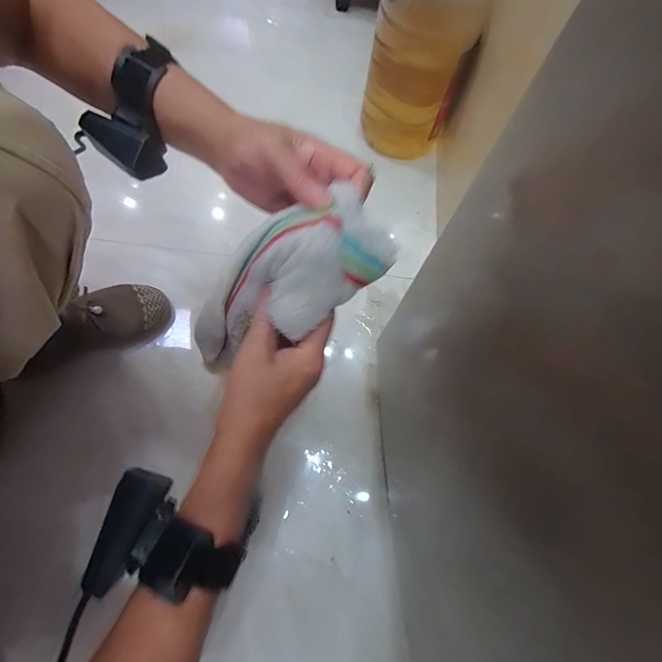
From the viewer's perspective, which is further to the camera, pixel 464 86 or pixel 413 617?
pixel 464 86

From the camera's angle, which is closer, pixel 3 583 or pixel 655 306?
pixel 655 306

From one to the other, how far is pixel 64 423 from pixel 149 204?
38.2 centimetres

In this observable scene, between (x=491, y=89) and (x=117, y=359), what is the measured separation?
723 mm

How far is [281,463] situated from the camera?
1.707ft

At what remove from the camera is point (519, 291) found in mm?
467

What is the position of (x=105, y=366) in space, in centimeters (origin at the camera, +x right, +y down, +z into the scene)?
(-33.8, 5.2, 54.2)

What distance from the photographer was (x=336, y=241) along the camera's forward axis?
242 millimetres

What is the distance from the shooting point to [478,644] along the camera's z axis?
1.463 ft

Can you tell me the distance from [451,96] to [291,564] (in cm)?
78.7

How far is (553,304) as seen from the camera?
0.447 m

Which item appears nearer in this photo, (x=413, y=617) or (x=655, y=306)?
(x=655, y=306)

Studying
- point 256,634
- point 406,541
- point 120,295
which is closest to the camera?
point 256,634

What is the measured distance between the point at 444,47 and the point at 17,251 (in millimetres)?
593

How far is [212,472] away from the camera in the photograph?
23.4cm

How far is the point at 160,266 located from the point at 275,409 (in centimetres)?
46.9

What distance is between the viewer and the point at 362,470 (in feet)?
1.701

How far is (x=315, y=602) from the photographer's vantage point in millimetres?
453

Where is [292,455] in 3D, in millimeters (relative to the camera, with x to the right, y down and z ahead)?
(-55, 180, 524)

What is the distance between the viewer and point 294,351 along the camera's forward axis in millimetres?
263

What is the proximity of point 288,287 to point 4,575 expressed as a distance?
0.543 metres

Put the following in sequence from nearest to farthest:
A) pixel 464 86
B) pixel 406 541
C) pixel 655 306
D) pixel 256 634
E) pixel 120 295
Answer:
pixel 655 306 → pixel 256 634 → pixel 406 541 → pixel 120 295 → pixel 464 86

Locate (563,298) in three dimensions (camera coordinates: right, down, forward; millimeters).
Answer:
(278, -39, 434)
